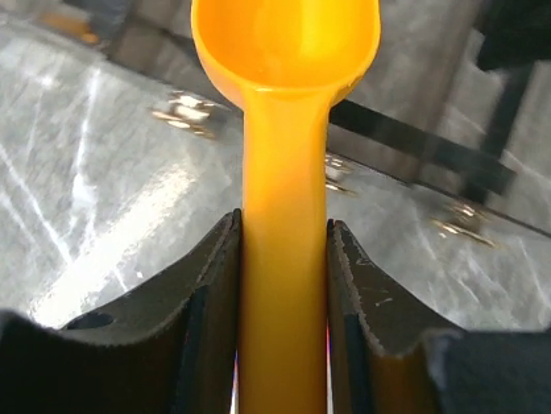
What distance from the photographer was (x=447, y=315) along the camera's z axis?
0.312 m

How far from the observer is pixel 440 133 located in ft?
1.013

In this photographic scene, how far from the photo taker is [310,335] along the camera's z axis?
0.419 ft

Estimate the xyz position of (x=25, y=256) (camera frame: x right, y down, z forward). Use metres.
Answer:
(-0.143, 0.028, 0.307)

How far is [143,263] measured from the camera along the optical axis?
308 mm

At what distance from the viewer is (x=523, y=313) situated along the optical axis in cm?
31.3

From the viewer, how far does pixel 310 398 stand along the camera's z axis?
12.6cm

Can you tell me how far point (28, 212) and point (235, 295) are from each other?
232mm

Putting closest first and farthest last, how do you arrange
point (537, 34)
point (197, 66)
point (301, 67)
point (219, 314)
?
point (219, 314) < point (301, 67) < point (537, 34) < point (197, 66)

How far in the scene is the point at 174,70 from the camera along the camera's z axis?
0.305 m

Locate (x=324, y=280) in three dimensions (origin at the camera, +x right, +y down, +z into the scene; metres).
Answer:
(0.013, 0.018, 0.132)

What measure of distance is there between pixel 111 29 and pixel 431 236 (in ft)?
0.749

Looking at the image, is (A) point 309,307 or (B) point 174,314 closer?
(B) point 174,314

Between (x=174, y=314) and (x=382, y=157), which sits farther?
(x=382, y=157)

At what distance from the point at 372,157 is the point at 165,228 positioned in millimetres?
130

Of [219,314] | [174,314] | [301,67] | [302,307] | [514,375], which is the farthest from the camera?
[301,67]

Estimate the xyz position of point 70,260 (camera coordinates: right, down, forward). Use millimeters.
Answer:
(-118, 30, 308)

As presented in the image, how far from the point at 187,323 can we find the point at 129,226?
239 millimetres

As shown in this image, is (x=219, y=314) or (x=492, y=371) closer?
(x=492, y=371)

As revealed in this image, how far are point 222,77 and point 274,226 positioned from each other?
0.146 feet

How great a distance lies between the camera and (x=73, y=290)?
1.011 ft

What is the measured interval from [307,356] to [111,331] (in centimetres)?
6.6

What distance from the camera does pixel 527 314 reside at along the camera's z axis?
0.313m
